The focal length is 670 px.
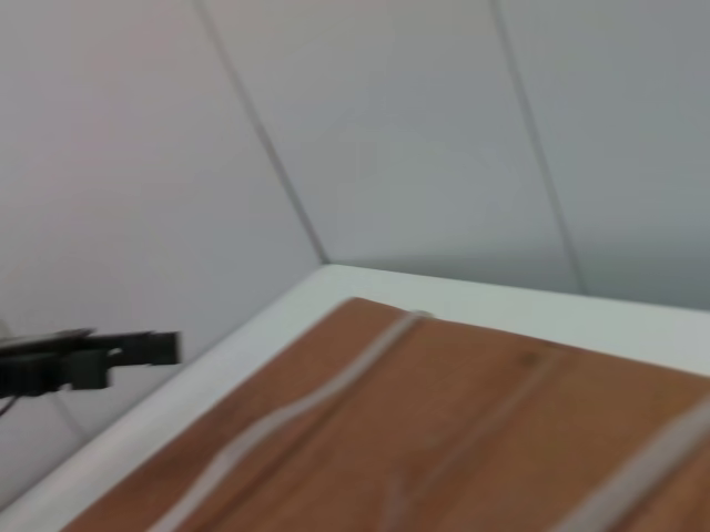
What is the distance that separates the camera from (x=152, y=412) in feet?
2.897

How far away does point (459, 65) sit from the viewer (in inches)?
27.18

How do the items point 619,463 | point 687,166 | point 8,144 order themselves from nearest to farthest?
point 619,463 < point 687,166 < point 8,144

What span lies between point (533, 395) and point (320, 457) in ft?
0.426

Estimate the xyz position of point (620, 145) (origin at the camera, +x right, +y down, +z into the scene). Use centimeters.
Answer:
(23.3, -11.0, 61.2)

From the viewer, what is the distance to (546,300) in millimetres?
702

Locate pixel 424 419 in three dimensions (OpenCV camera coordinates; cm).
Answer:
(3.5, 8.7, 38.3)

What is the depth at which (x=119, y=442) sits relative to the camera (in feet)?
2.777

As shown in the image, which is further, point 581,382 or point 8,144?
point 8,144

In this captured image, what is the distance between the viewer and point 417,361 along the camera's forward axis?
1.442 ft

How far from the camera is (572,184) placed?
0.673m

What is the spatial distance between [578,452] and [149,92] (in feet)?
2.589

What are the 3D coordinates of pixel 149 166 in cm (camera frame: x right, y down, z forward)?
(-29.4, -13.9, 93.1)

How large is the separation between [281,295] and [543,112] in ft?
1.832

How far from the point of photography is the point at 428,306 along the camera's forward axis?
2.655 ft

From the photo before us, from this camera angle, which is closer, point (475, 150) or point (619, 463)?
point (619, 463)

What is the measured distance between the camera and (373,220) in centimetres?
94.5

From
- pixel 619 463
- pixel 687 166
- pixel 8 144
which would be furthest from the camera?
pixel 8 144

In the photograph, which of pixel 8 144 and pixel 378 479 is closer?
pixel 378 479

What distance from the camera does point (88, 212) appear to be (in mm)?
895

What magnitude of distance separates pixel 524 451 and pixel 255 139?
30.85 inches

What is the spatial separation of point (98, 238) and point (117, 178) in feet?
0.277

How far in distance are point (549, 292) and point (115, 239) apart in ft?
1.889
